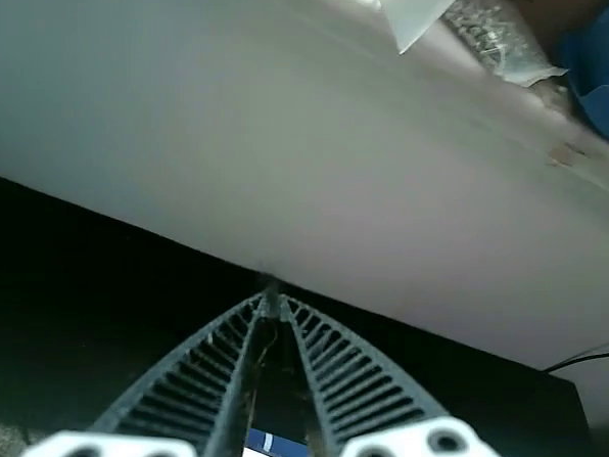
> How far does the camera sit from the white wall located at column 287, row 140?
371 millimeters
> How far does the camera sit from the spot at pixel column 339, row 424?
87 millimeters
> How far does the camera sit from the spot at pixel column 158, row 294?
399 millimeters
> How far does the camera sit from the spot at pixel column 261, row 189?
414 millimeters
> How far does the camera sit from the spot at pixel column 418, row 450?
76 millimeters
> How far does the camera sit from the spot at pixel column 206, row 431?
84 millimeters
